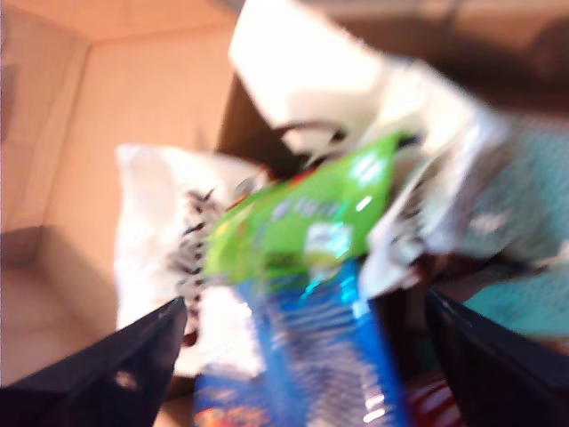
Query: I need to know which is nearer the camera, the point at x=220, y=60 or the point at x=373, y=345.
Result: The point at x=373, y=345
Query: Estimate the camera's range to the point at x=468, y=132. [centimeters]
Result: 11.1cm
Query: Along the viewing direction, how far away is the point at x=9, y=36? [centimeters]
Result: 29.4cm
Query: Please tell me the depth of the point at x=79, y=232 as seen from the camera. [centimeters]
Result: 30.4cm
